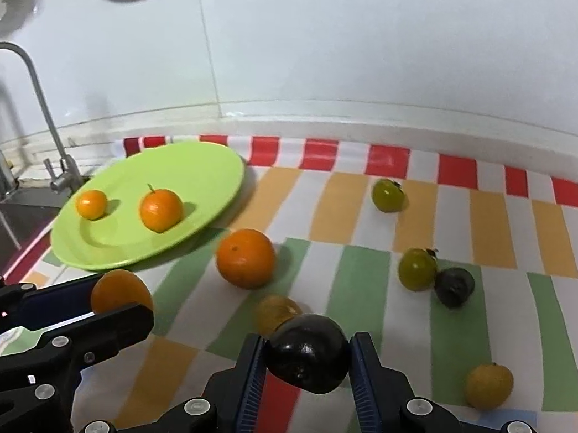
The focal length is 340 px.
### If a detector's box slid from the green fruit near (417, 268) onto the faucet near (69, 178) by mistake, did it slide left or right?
Left

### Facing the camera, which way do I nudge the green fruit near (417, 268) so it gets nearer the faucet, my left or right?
Right

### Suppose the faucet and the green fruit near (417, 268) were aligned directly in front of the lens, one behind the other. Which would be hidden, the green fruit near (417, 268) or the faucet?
The faucet

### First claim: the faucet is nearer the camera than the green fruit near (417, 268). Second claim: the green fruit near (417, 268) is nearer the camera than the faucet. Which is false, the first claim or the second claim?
The first claim

